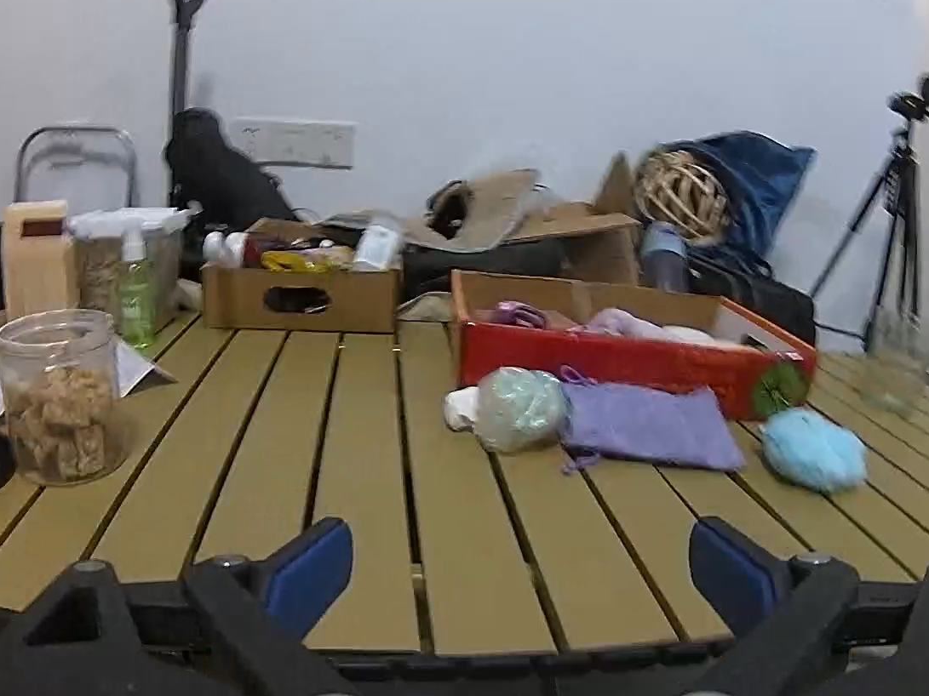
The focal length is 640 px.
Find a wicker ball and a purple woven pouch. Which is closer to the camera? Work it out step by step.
Wicker ball: at (679, 191), depth ≈ 119.1 cm
Purple woven pouch: at (612, 418), depth ≈ 46.5 cm
Comparison: 46.5 < 119.1
Closer to the camera: purple woven pouch
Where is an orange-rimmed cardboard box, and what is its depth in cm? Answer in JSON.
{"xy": [735, 368], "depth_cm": 53.2}
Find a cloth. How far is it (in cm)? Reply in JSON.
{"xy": [806, 449], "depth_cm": 44.1}
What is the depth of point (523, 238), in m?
0.853
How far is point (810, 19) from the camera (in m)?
1.278
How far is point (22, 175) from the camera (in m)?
0.998
